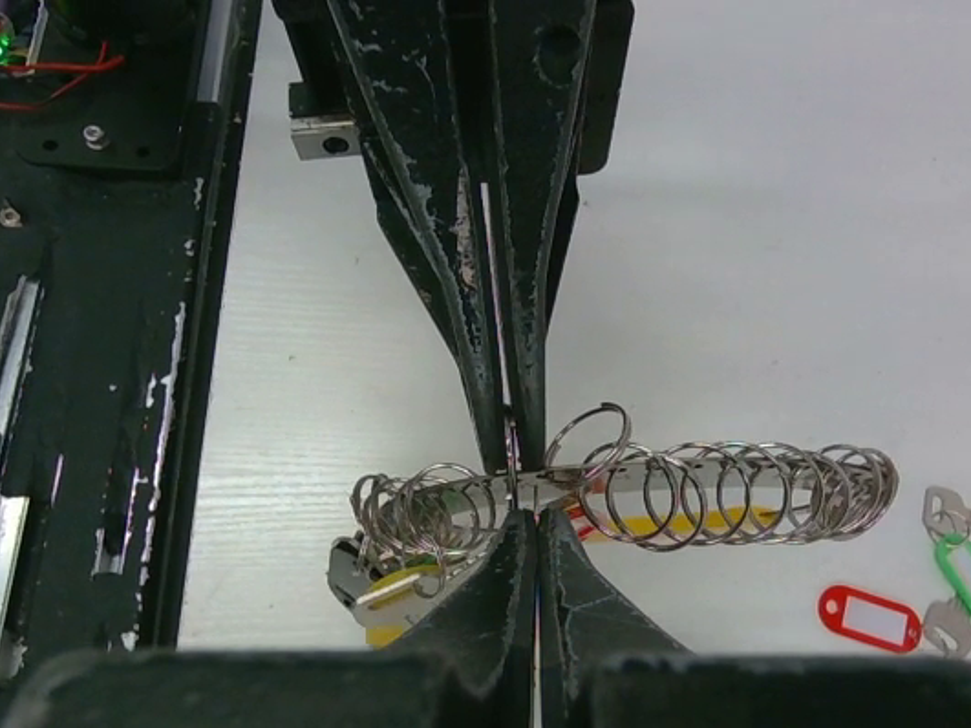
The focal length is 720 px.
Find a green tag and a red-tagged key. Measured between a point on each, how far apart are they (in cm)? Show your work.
Green tag: at (960, 562), depth ≈ 33.5 cm
Red-tagged key: at (854, 613), depth ≈ 31.8 cm
Offset in the image plane ≈ 6.1 cm
Depth offset = 33.5 − 31.8 = 1.7 cm
Distance = √(offset in the image plane² + depth offset²) = √(6.1² + 1.7²) = 6.3 cm
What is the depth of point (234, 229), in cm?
33.6
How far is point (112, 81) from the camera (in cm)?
33.9
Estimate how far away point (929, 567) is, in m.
0.33
